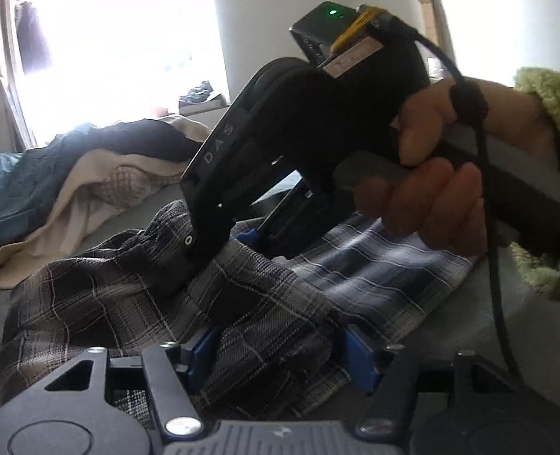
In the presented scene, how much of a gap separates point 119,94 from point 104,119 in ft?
0.828

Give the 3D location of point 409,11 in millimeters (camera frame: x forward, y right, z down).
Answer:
(1906, 939, -1612)

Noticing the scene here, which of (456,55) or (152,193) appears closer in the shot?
(152,193)

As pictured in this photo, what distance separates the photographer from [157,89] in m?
2.553

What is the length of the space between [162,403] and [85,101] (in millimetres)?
2868

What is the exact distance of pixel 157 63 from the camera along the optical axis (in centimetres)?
249.7

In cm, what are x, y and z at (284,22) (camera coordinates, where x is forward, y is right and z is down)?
(227.4, 3.4, -165.4)

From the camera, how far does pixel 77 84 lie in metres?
2.126

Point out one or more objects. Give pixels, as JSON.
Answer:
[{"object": "plaid garment", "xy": [111, 296]}]

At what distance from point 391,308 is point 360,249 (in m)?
0.075

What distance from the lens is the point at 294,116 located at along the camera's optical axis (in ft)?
0.429

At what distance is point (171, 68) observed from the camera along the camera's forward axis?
8.469 feet

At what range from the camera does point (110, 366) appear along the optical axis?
0.276 ft

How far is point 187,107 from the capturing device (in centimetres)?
235.9

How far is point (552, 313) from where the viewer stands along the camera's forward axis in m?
0.164

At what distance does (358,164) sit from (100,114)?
2.810 m

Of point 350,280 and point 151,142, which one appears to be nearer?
point 350,280
